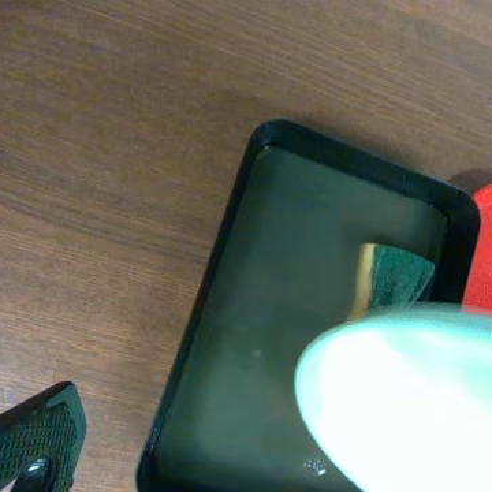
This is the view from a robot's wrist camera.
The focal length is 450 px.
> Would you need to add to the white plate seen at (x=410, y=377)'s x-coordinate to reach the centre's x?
no
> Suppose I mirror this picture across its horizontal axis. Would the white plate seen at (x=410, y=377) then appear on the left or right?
right
